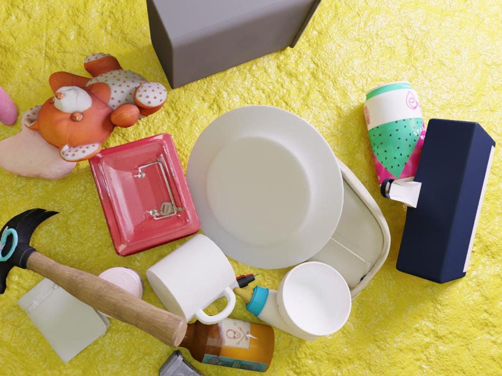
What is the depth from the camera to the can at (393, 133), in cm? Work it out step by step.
Opposite edges: (386, 83), (406, 178)
Real span parallel to the image plane ≈ 15.8 cm
Span in pixels = √((406 - 386)² + (178 - 83)²) = 97 px
Focal length ≈ 480 px
Depth = focal length · real span / span in pixels = 480 · 15.8 / 97 = 78.2 cm
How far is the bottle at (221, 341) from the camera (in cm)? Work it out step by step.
Opposite edges: (184, 337), (273, 350)
Real span parallel to the image plane ≈ 13.1 cm
Span in pixels = √((273 - 184)² + (350 - 337)²) = 90 px
Depth = focal length · real span / span in pixels = 480 · 13.1 / 90 = 69.9 cm
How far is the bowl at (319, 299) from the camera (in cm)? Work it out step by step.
Opposite edges: (314, 261), (314, 336)
Real span parallel to the image plane ≈ 10.8 cm
Span in pixels = 336 - 261 = 75 px
Depth = focal length · real span / span in pixels = 480 · 10.8 / 75 = 69.1 cm
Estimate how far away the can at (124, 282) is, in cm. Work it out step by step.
Opposite edges: (99, 274), (142, 297)
Real span parallel to the image plane ≈ 6.8 cm
Span in pixels = √((142 - 99)² + (297 - 274)²) = 49 px
Depth = focal length · real span / span in pixels = 480 · 6.8 / 49 = 66.6 cm
